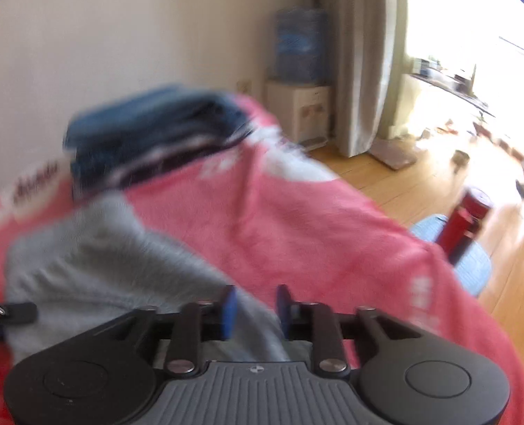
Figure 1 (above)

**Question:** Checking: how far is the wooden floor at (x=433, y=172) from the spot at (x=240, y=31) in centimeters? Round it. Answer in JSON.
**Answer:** {"value_cm": 125}

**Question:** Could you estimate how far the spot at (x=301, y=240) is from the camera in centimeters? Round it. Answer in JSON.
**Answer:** {"value_cm": 23}

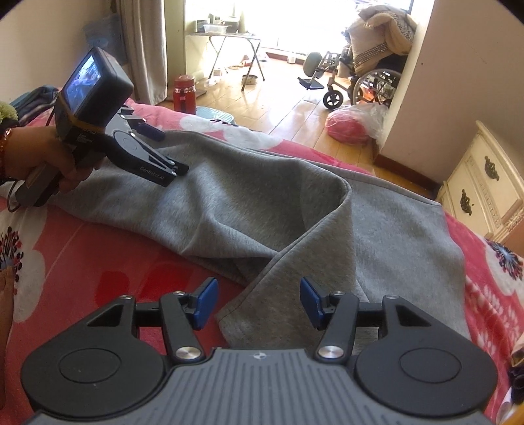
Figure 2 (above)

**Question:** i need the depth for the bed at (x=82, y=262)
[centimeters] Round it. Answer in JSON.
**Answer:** {"value_cm": 23}

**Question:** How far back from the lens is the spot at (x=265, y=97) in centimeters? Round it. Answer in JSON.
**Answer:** {"value_cm": 167}

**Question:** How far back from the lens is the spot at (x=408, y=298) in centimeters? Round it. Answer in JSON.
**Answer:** {"value_cm": 23}

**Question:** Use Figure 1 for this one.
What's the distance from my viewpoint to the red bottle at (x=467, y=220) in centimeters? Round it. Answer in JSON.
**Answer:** {"value_cm": 36}

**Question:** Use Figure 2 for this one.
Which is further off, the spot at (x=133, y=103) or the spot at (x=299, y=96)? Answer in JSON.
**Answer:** {"value": "spot at (x=299, y=96)"}

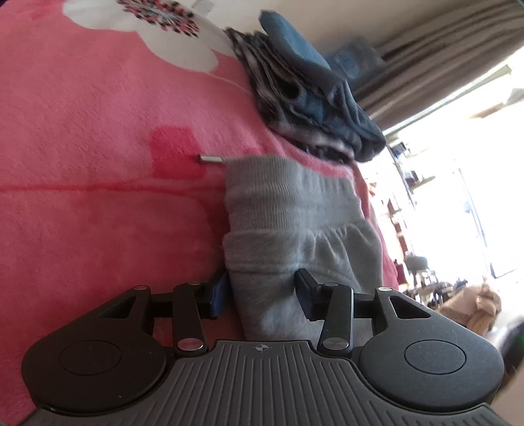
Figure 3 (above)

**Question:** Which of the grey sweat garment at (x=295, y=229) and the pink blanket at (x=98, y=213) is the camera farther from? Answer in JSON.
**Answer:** {"value": "grey sweat garment"}

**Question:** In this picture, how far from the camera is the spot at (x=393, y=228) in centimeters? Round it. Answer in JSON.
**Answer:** {"value_cm": 257}

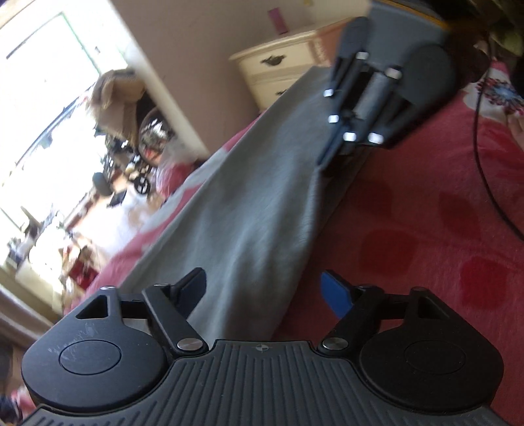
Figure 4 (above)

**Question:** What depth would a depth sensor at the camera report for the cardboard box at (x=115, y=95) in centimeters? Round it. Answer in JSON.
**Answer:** {"value_cm": 114}

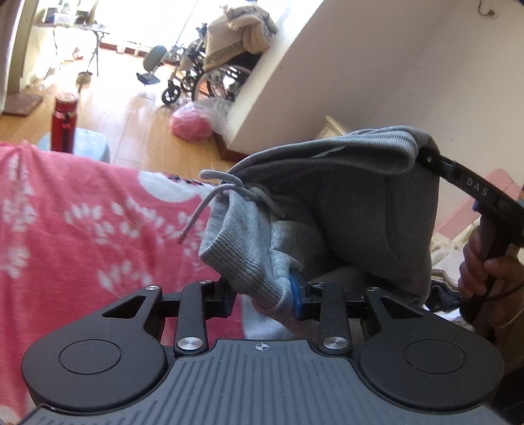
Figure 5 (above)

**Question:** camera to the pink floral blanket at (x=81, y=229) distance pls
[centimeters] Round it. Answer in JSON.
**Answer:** {"value_cm": 22}

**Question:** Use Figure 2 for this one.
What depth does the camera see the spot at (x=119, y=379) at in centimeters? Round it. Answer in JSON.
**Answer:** {"value_cm": 4}

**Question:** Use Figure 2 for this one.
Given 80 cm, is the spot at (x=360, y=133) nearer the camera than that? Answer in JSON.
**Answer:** {"value": false}

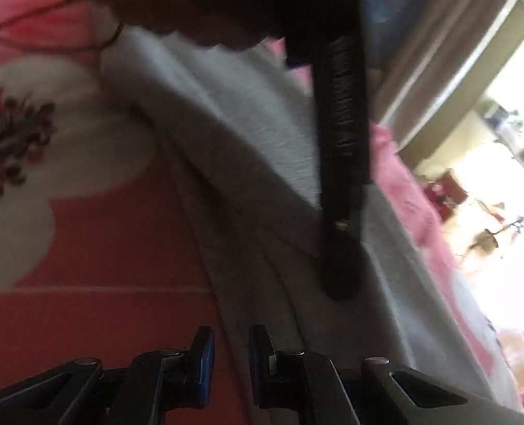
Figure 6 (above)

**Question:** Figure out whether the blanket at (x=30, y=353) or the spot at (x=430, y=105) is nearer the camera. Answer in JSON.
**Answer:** {"value": "blanket at (x=30, y=353)"}

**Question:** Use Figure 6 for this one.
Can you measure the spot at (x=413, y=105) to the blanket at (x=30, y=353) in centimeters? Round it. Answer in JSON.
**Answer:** {"value_cm": 160}

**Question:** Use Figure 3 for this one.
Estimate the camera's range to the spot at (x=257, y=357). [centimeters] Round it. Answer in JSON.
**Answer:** {"value_cm": 6}

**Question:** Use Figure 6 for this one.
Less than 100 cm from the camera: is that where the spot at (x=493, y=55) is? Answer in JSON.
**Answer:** {"value": false}

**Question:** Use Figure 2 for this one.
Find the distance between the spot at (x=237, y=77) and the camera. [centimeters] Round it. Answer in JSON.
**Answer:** {"value_cm": 192}

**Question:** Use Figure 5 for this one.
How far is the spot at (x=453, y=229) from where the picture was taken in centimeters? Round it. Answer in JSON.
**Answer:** {"value_cm": 87}

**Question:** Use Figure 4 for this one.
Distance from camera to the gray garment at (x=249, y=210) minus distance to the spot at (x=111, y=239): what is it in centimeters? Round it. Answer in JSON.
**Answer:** {"value_cm": -130}

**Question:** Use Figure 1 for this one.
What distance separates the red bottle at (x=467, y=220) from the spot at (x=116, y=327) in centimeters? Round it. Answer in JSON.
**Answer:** {"value_cm": 51}

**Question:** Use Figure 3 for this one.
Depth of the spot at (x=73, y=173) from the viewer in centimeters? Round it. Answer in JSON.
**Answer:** {"value_cm": 10}

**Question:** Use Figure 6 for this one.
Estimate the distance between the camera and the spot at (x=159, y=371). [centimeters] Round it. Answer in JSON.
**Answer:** {"value_cm": 8}

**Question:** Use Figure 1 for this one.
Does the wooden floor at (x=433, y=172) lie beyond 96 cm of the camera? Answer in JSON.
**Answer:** {"value": true}

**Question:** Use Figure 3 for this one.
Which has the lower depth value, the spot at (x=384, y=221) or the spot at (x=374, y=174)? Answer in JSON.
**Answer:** {"value": "spot at (x=374, y=174)"}

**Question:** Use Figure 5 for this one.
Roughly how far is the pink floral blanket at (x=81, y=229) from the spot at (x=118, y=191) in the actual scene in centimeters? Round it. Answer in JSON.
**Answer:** {"value_cm": 8}

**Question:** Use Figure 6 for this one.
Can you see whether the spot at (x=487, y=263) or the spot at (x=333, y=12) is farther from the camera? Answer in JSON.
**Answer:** {"value": "spot at (x=487, y=263)"}

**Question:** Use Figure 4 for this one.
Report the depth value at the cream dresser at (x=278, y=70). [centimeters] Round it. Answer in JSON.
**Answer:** {"value_cm": 101}

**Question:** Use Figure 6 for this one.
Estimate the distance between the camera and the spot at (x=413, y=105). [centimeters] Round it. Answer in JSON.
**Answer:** {"value_cm": 146}

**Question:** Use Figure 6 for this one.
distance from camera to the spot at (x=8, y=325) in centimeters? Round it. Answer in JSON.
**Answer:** {"value_cm": 12}

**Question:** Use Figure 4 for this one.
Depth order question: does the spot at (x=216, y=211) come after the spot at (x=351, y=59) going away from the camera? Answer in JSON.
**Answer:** {"value": true}

